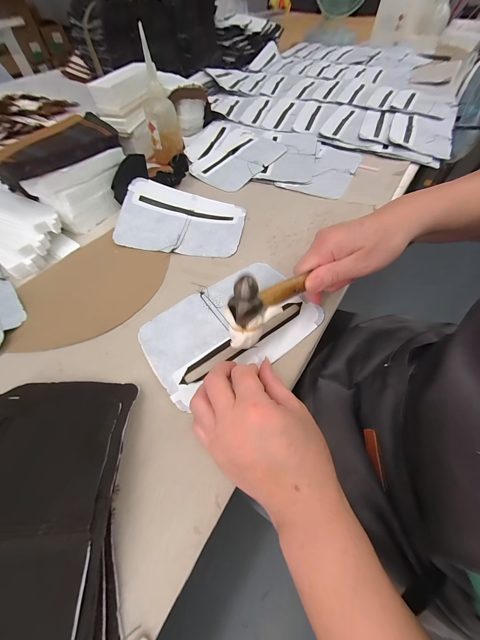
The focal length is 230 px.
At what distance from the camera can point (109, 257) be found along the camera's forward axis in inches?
13.57

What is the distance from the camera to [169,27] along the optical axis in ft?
2.090

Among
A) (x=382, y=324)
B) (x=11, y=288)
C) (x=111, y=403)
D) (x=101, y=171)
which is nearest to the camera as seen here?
(x=111, y=403)

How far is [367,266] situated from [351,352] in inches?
8.95

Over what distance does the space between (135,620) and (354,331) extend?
0.433 meters

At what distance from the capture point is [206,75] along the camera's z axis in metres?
0.688

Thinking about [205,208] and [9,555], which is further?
[205,208]

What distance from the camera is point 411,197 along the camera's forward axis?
23.9 cm

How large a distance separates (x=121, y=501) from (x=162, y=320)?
17.5 cm

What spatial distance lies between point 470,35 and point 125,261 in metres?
2.410

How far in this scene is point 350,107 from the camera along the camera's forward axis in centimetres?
61.6

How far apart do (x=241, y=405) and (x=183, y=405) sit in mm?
78

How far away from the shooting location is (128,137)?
1.508 feet

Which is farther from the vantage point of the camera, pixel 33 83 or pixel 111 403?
pixel 33 83

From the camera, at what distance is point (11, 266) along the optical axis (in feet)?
1.048

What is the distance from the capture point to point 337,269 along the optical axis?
0.228 meters

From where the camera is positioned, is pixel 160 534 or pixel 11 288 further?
pixel 11 288

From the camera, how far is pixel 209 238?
36.8 centimetres

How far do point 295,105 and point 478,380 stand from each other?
2.487ft

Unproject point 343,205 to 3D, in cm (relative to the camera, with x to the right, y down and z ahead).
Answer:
(17.7, -19.5, 39.8)

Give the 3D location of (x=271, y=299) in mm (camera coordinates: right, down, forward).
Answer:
(29, -20, 219)

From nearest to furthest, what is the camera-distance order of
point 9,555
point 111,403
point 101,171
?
point 9,555
point 111,403
point 101,171

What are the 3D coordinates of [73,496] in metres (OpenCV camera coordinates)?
(-0.118, 0.125, 0.165)
